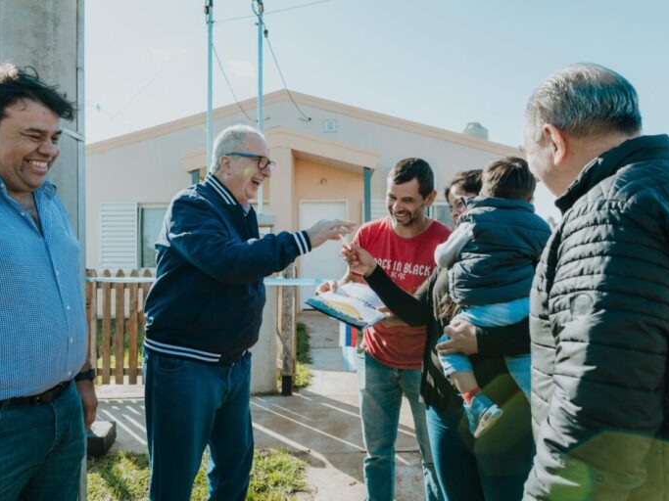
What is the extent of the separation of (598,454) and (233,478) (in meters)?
2.02

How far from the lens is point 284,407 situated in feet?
16.3

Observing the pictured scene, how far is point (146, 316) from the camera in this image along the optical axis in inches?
91.7

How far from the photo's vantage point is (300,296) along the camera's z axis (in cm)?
1160

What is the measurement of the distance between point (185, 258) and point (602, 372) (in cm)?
177

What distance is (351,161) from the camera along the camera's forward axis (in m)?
10.4

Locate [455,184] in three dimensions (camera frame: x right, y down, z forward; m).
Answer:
(0.72, -0.39, 2.77)

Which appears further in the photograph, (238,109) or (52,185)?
(238,109)

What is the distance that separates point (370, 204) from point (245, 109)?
14.1 feet

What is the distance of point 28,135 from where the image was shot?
5.76ft

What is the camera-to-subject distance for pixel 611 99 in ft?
3.83

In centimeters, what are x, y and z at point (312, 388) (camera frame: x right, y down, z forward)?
(-26, 169, 564)

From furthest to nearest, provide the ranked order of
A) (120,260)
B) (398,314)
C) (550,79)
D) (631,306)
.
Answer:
(120,260) > (398,314) > (550,79) > (631,306)

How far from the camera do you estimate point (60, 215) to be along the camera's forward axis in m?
2.09

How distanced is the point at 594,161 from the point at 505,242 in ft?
2.69

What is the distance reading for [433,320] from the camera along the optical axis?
91.5 inches

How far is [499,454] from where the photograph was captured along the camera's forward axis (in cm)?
189

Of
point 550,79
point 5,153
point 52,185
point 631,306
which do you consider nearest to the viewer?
point 631,306

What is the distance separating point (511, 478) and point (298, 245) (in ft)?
4.40

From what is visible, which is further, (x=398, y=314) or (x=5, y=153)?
(x=398, y=314)

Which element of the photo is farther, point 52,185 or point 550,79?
point 52,185

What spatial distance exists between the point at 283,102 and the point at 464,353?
11.4 meters

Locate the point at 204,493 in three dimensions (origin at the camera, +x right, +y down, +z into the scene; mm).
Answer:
(-910, 1699, 3218)
